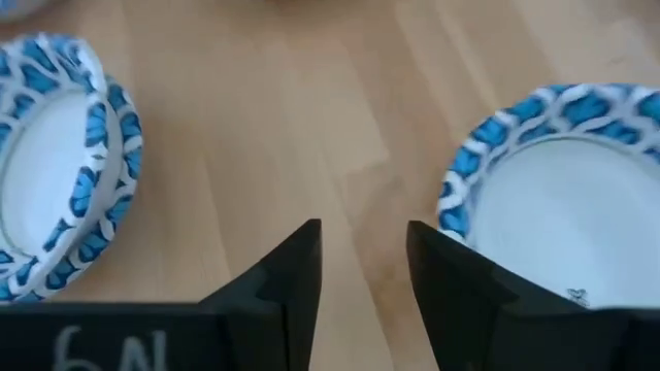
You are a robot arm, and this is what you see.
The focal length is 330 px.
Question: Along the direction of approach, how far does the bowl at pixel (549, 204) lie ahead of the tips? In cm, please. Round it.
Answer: 11 cm

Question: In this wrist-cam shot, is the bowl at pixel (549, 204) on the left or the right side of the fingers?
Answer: Right

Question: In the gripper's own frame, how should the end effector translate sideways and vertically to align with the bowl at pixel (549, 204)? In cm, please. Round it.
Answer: 14 cm right and 4 cm down

